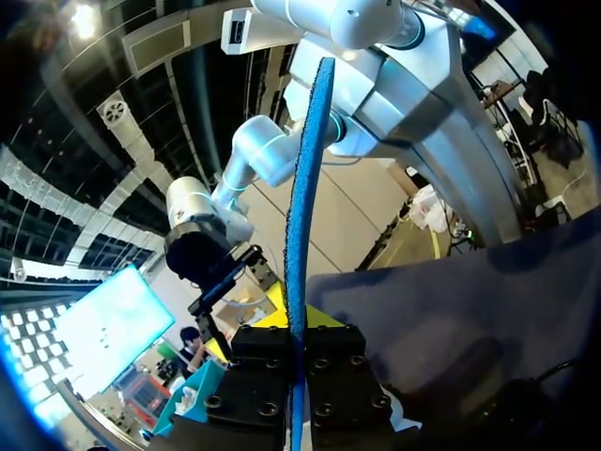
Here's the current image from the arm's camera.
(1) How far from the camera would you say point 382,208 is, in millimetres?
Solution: about 2701 millimetres
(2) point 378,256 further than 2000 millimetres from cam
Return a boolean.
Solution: true
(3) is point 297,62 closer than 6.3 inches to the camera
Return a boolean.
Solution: false
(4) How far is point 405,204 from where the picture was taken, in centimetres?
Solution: about 273.7 centimetres
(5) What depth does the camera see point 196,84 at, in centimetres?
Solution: about 334.9 centimetres
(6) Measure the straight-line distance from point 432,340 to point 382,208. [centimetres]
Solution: about 272.1 centimetres
